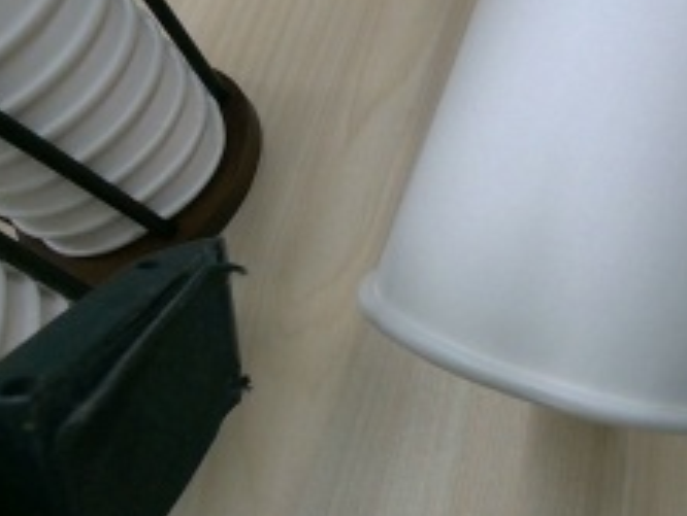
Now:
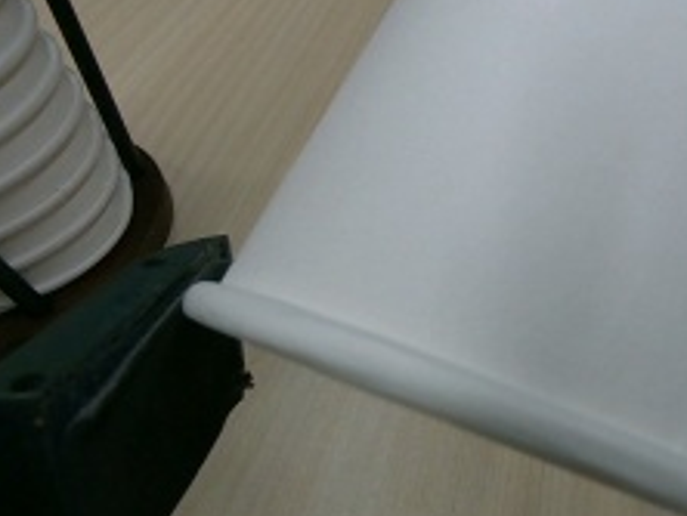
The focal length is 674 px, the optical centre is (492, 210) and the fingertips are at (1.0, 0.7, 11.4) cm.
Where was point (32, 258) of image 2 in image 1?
[153, 188]
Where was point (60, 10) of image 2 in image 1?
out of view
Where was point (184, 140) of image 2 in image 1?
[258, 56]
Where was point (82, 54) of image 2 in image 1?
out of view
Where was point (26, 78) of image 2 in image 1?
[111, 34]
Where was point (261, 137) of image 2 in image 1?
[327, 45]
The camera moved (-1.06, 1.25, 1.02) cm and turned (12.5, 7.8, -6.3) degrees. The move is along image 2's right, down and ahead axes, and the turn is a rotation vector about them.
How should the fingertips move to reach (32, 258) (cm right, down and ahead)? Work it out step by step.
Match in image 1: (153, 188)
Lens distortion: small
With the camera's turn undone = (153, 188) rotated by (-12.5, -7.8, 6.3) degrees = (21, 294)
Parallax in y = 294 - 258 = 36 px
Pixels from centre = 294 - 210 = 84 px
Depth = (focal length · move down - pixels from centre · move ahead) / parallax = (674 · 1.25 - 84 · 1.02) / 36 = (842.5 - 85.68) / 36 = 756.82 / 36 = 21.0 cm
Right of the camera ≈ -14.5 cm
Down from the camera ≈ 1.5 cm
From the fingertips = (right, down, depth) - fingertips = (-14.5, 1.5, 21.0) - (1.0, 0.7, 11.4) = (-15.5, 0.8, 9.6) cm
Between the fingers? no
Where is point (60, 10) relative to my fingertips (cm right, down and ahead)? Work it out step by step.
Match in image 1: out of view, so can't triangulate
Estimated depth ≈ 20.9 cm
Right of the camera = (x - centre x) · depth / focal length = (60 - 492) · 20.9 / 674 = -13.4 cm
Down from the camera = (y - centre y) · depth / focal length = (10 - 210) · 20.9 / 674 = -6.2 cm
From the fingertips = (right, down, depth) - fingertips = (-13.4, -6.2, 20.9) - (1.0, 0.7, 11.4) = (-14.4, -6.9, 9.5) cm
Between the fingers? no
